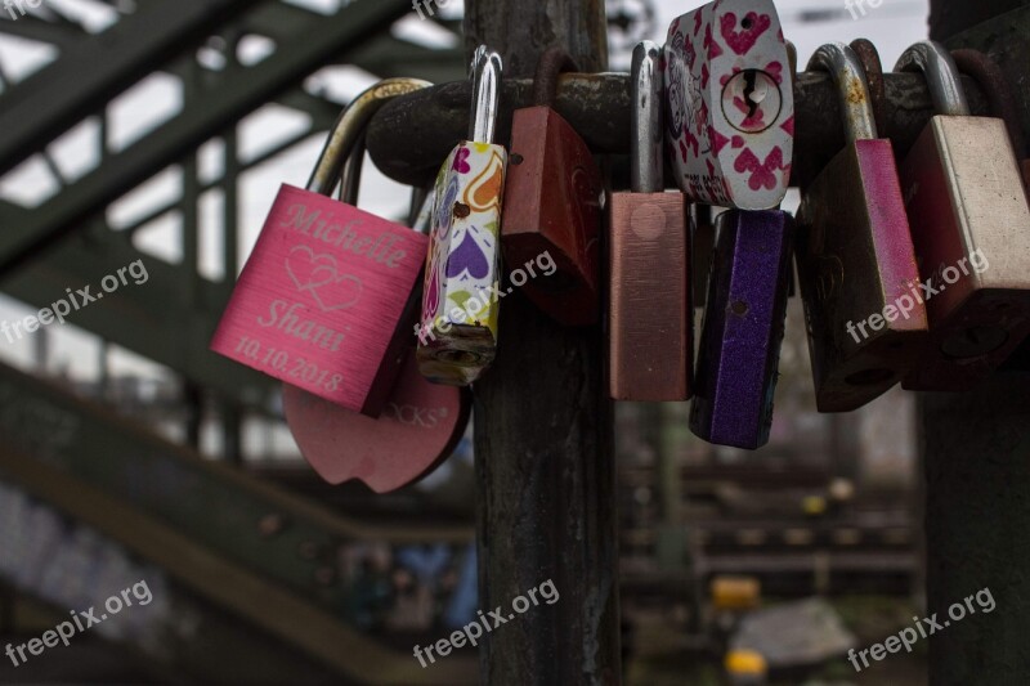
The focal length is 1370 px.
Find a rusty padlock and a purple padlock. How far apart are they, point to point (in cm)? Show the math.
Rusty padlock: pixel (856, 256), depth ≈ 25.9 cm
Purple padlock: pixel (742, 328), depth ≈ 26.5 cm
Offset in the image plane ≈ 2.5 cm
Depth offset = 26.5 − 25.9 = 0.6 cm
Distance = √(offset in the image plane² + depth offset²) = √(2.5² + 0.6²) = 2.6 cm
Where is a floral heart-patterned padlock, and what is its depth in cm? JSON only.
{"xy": [466, 245], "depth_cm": 25.6}
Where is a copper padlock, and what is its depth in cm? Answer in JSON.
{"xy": [648, 260], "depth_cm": 26.3}
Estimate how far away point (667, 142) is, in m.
0.28
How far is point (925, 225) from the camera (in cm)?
26.3
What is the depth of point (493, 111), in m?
0.28
